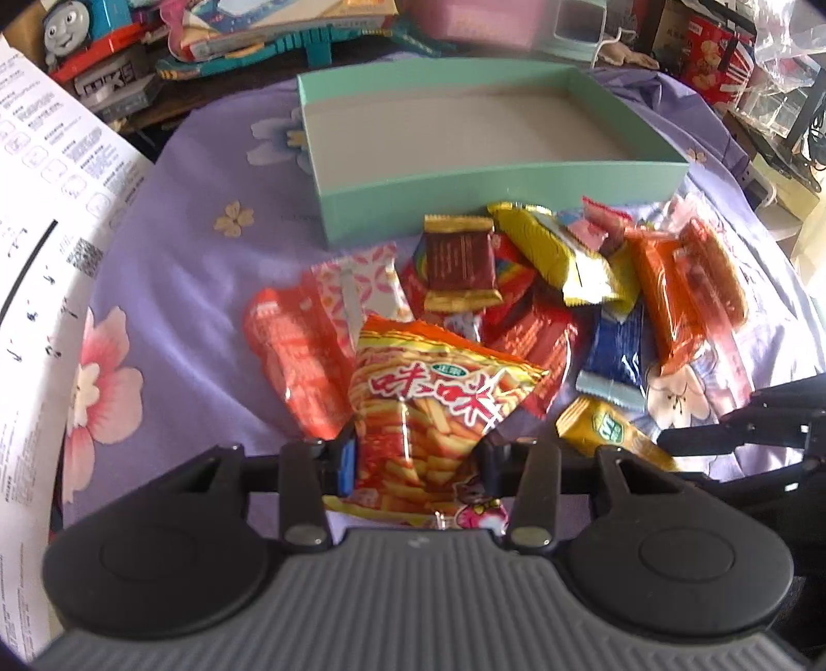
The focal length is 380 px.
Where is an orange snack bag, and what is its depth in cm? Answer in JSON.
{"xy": [288, 329], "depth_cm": 23.7}
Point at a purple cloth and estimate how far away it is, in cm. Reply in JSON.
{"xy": [181, 280], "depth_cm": 26.5}
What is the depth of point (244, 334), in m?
0.243
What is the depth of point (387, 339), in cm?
15.2
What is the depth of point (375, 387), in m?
0.134
